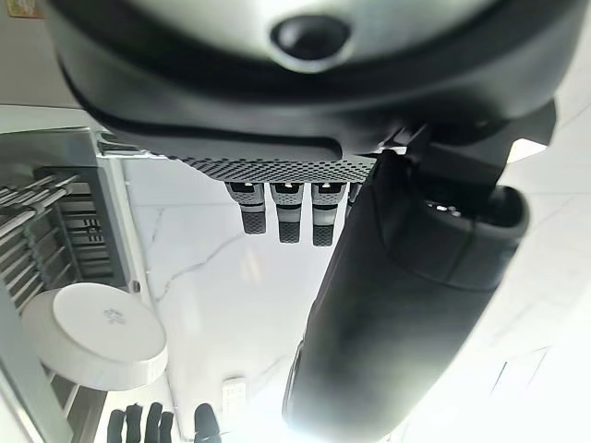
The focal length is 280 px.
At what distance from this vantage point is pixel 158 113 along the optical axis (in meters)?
0.05

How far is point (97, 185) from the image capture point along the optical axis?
1.416ft

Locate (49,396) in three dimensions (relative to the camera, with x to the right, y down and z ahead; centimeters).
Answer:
(-21.7, 13.8, 23.2)

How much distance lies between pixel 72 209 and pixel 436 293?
536 mm

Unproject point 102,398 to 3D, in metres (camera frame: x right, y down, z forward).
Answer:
(-0.256, 0.207, 0.349)

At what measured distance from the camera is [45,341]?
30.5 cm

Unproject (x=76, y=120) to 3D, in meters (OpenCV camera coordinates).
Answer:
(-0.289, -0.140, 0.349)

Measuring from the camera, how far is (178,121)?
0.05 m

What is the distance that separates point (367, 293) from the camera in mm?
63

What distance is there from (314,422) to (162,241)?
634 millimetres

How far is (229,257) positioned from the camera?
700mm

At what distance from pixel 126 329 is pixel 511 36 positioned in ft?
1.50

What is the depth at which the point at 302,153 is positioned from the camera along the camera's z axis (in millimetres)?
64

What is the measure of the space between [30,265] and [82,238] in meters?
0.11

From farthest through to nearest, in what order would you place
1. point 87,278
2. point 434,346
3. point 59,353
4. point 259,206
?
point 87,278 → point 59,353 → point 259,206 → point 434,346

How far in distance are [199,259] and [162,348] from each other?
305 mm

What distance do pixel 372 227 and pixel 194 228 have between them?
645 mm

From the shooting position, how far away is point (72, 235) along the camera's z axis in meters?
0.44

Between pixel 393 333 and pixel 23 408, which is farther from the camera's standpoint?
pixel 23 408

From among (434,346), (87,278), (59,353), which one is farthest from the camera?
(87,278)

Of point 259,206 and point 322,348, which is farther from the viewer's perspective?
point 259,206

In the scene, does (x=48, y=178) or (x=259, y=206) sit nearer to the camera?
(x=259, y=206)

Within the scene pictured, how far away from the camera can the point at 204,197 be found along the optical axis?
2.048 ft
